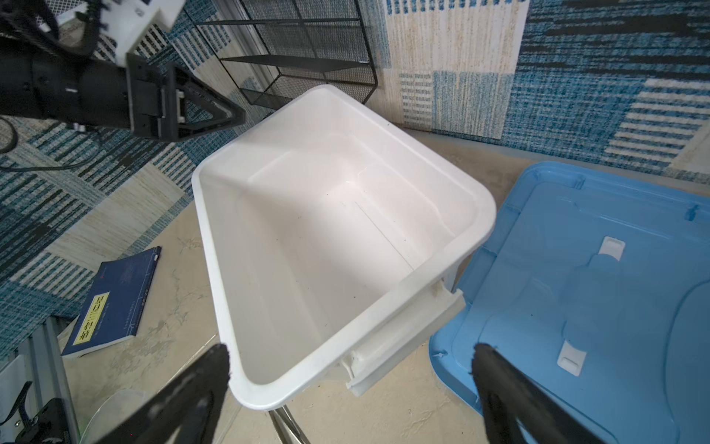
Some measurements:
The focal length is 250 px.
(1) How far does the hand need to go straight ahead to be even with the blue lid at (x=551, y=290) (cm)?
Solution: 16.2 cm.
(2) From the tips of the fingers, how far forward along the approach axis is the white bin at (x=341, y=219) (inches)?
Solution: 13.2 in.
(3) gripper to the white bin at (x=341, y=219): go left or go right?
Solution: Left.
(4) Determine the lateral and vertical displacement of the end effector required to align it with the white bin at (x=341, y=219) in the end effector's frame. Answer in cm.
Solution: 1.3 cm to the left and 11.4 cm down.
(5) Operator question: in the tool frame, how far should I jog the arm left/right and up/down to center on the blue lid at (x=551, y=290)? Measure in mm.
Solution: 237 mm to the right and 114 mm down.
